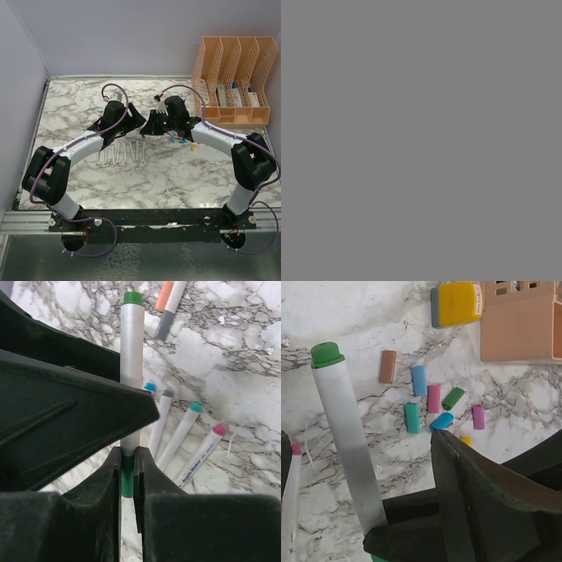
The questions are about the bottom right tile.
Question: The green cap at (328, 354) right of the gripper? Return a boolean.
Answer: false

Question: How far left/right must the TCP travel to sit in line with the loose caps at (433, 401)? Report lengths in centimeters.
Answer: right 7.1

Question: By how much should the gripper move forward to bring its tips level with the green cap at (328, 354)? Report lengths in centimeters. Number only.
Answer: 0.8

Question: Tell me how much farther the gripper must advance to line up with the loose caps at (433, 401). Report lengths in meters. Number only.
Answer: 0.141

